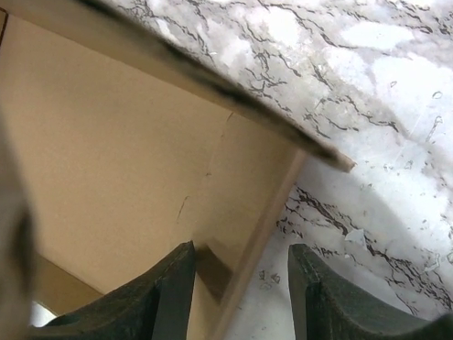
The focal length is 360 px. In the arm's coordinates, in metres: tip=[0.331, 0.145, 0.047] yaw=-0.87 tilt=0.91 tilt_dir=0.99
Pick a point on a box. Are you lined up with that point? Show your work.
Box: pixel (136, 166)
Going straight down, the gripper lands at: (242, 247)
Error right in the image: about -0.073 m
Error up in the image: about 0.039 m
Image right, in the arm's axes = (cos(yaw), sin(yaw)) = (cos(-0.87), sin(-0.87)) = (0.645, -0.764)
Image up, in the arm's axes = (-sin(yaw), cos(yaw)) = (0.764, 0.645)
Move = error right * image right + error up * image up = -0.073 * (0.645, -0.764) + 0.039 * (0.764, 0.645) = (-0.017, 0.081) m
New position = tip + move = (0.331, 0.145) + (-0.017, 0.081) = (0.314, 0.226) m
Distance to move = sqrt((-0.017)^2 + 0.081^2) = 0.083 m
Lined up (within 0.02 m)? 0.083 >= 0.02, so no
